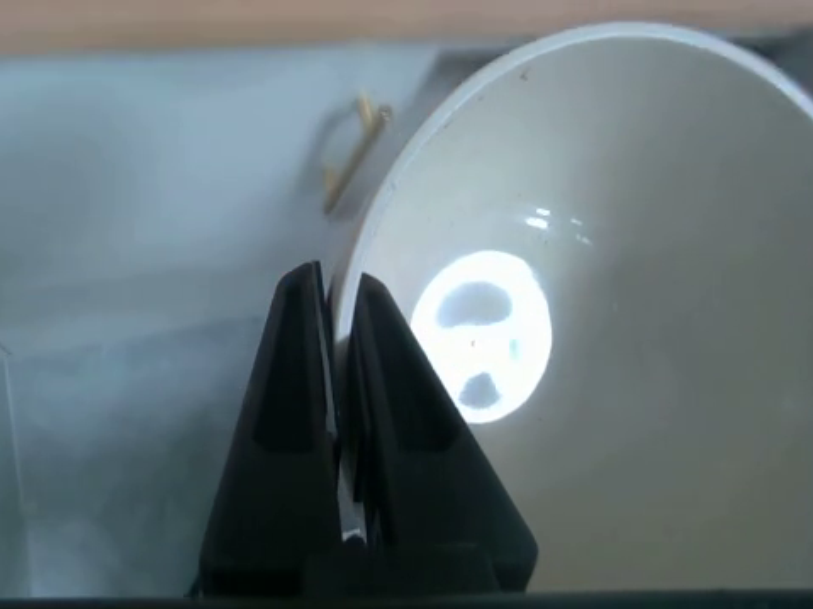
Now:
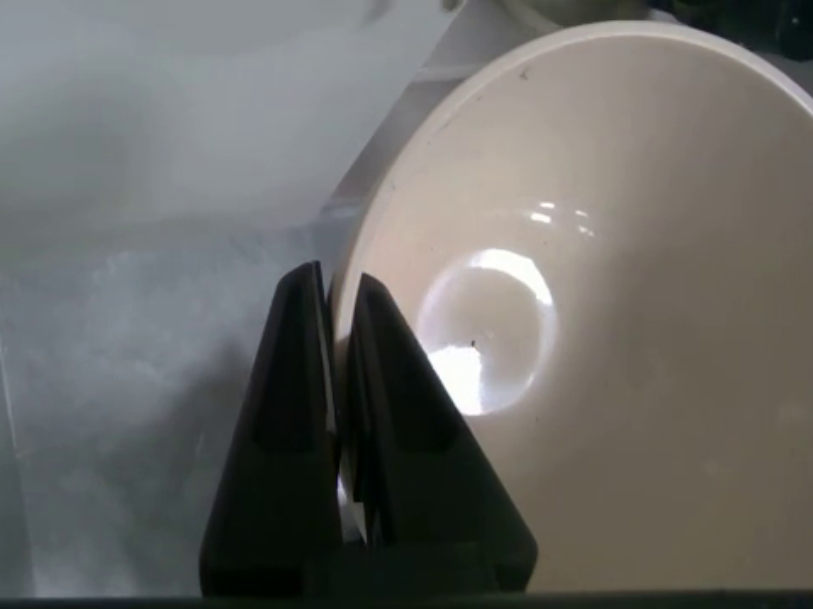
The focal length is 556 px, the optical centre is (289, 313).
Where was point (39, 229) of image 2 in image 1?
[59, 320]
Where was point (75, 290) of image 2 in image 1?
[77, 365]
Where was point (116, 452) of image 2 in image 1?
[109, 505]
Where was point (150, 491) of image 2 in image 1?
[138, 540]
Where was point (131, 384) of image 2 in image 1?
[124, 445]
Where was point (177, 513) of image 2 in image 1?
[162, 560]
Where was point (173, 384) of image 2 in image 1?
[160, 445]
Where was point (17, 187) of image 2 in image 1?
[51, 294]
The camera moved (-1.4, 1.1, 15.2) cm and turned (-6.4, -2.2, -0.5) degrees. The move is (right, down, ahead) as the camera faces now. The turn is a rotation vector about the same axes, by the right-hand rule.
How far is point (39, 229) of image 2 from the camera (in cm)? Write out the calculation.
Match in image 1: (59, 320)
Lens distortion: small
With the camera's turn undone = (59, 320) rotated by (6.4, 2.2, 0.5) degrees = (83, 256)
Shift in x = 83 - 39 = 44 px
Pixels from centre = 83 - 289 = -206 px
Depth = (focal length × move right - pixels from centre × move ahead) / shift = (556 × (-1.4) - (-206) × 15.2) / 44 = (-778.4 - (-3131.2)) / 44 = 2352.8 / 44 = 53.5 cm
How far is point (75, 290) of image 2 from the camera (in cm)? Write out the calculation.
Match in image 1: (77, 365)
Lens distortion: small
With the camera's turn undone = (77, 365) rotated by (6.4, 2.2, 0.5) degrees = (102, 301)
Shift in x = 102 - 75 = 27 px
Pixels from centre = 102 - 289 = -187 px
Depth = (focal length × move right - pixels from centre × move ahead) / shift = (556 × (-1.4) - (-187) × 15.2) / 27 = (-778.4 - (-2842.4)) / 27 = 2064 / 27 = 76.4 cm
